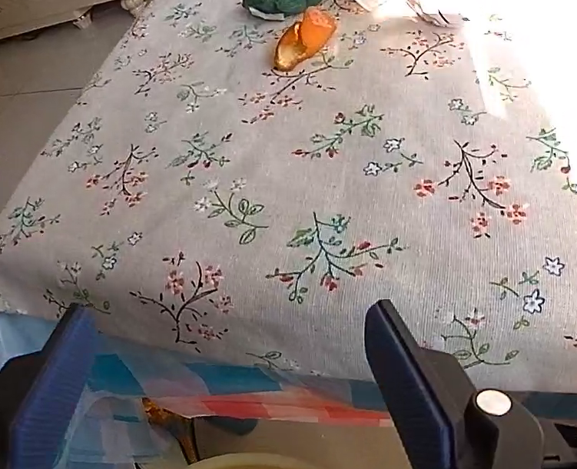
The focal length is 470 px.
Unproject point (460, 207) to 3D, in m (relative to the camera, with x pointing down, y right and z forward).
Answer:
(-0.011, 0.077, 0.201)

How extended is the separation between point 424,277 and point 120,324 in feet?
0.527

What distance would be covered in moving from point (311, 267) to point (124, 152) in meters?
0.161

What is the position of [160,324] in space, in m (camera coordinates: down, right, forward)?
(0.046, -0.064, 0.231)

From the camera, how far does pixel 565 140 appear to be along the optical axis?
20.3 centimetres

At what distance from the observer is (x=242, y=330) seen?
8.35 inches

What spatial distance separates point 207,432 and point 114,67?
471 millimetres

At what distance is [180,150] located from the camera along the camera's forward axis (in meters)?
0.277

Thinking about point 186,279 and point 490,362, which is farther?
point 186,279

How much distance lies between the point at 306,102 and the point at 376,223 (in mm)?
103

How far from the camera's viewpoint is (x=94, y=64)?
137.5 cm

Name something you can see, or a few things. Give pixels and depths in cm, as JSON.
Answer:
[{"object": "orange peel", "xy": [304, 37], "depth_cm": 29.1}, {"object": "floral tablecloth", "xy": [384, 169], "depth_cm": 22.6}]

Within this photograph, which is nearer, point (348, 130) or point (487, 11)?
point (348, 130)

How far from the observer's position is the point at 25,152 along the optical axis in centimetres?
119.2

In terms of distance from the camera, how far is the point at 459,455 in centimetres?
7.0

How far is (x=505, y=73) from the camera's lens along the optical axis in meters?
0.244

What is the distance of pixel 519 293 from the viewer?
167 mm

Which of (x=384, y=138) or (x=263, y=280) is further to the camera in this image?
(x=384, y=138)
